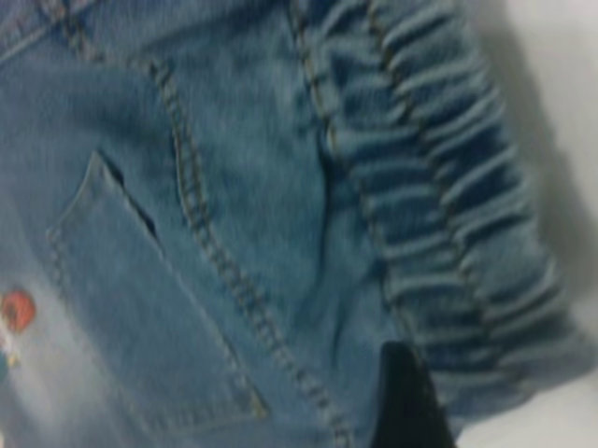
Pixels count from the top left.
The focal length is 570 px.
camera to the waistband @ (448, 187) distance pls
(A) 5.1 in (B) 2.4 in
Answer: A
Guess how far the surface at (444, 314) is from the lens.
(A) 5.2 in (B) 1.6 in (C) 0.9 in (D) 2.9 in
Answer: A
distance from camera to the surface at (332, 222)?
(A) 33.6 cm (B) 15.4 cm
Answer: B
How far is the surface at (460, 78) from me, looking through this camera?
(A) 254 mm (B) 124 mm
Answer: B
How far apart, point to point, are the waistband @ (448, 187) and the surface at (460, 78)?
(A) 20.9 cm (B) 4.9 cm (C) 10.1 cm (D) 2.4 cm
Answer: D
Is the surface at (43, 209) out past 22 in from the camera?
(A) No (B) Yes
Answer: A
